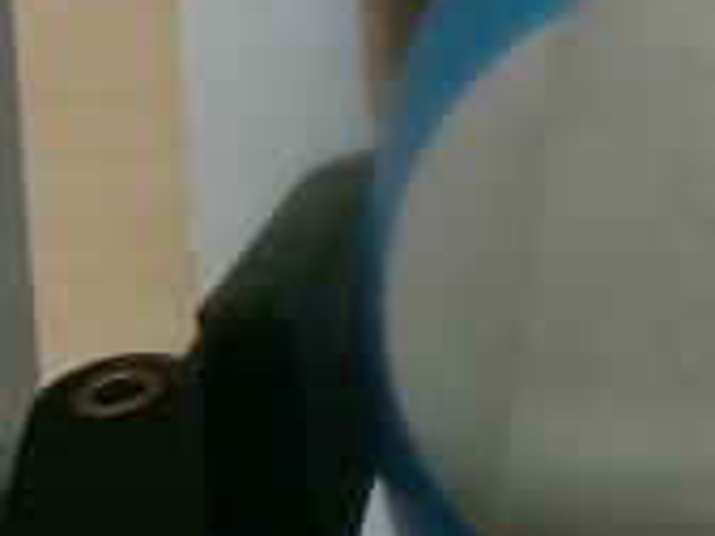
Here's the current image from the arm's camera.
measured distance pixel (117, 308) to pixel (163, 436) (cm)	35.6
estimated depth of pixel (585, 121) (cm)	6.2
pixel (74, 342) camera distance (cm)	42.7
pixel (117, 308) depth (from camera) (cm)	41.9
camera depth of pixel (163, 436) (cm)	7.3
pixel (512, 431) z distance from camera (cm)	6.6
pixel (653, 516) observed depth (cm)	6.2
